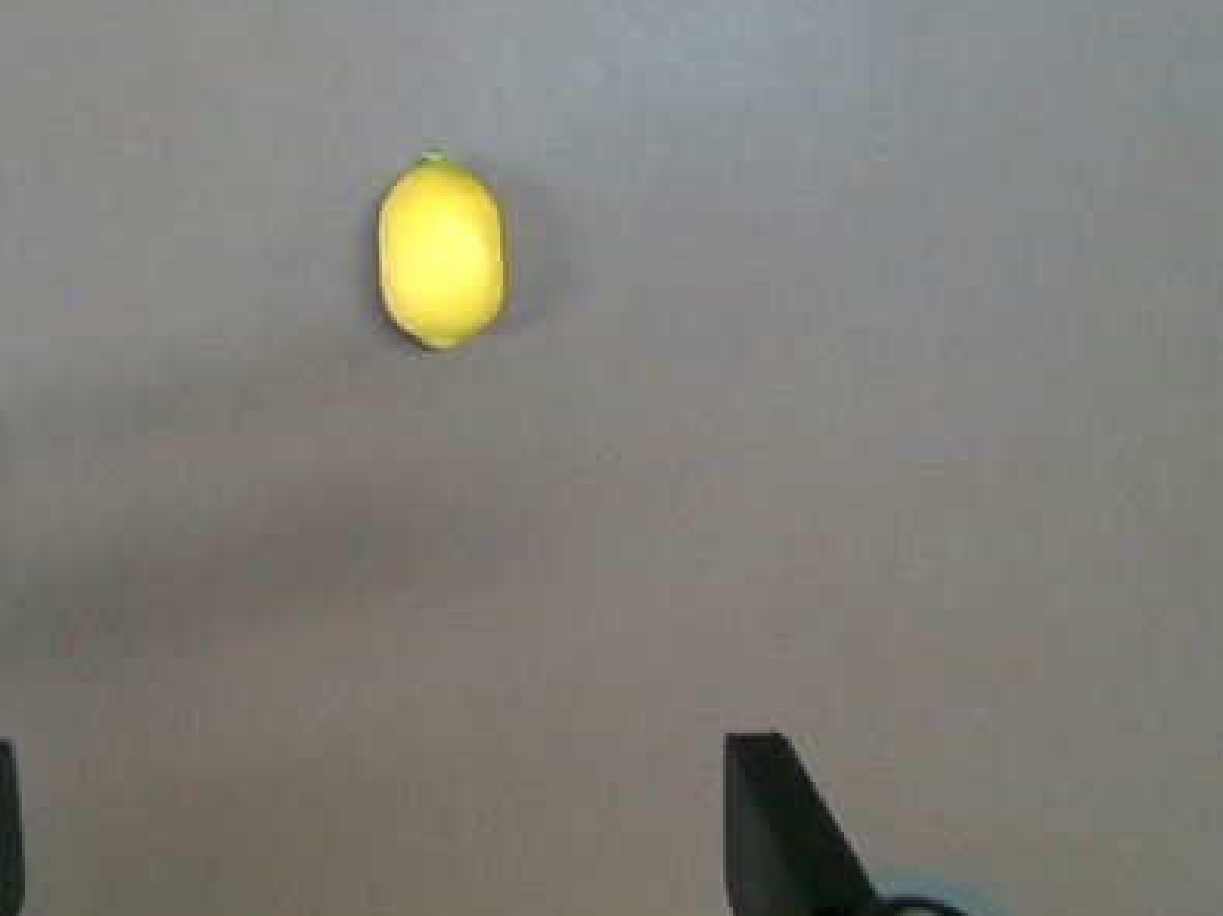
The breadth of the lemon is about 0.059 m.
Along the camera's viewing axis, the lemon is 0.550 m out.
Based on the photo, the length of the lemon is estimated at 0.091 m.
